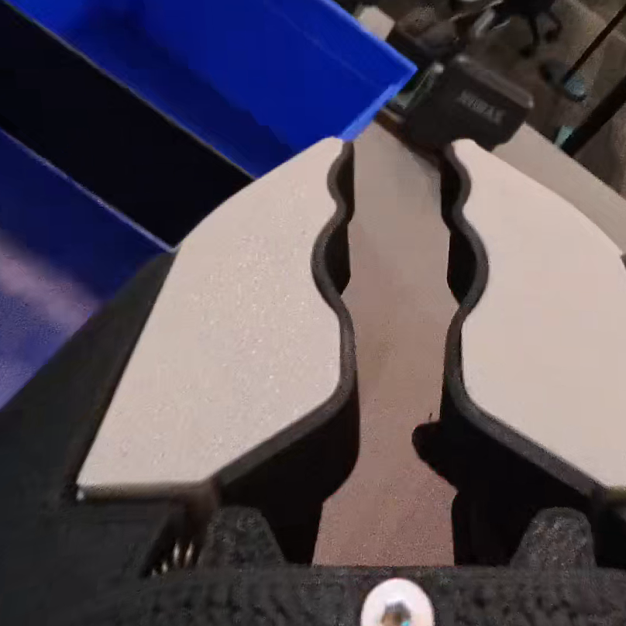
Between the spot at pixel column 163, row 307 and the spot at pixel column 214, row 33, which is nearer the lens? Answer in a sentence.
Of the spot at pixel column 163, row 307 and the spot at pixel column 214, row 33, the one nearer the lens is the spot at pixel column 163, row 307.

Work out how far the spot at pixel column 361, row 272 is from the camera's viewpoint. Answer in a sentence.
The camera sees the spot at pixel column 361, row 272 at a depth of 39.6 centimeters.

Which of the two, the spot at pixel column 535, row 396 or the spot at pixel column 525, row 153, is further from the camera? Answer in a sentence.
Checking the spot at pixel column 535, row 396 against the spot at pixel column 525, row 153, the farther from the camera turns out to be the spot at pixel column 525, row 153.

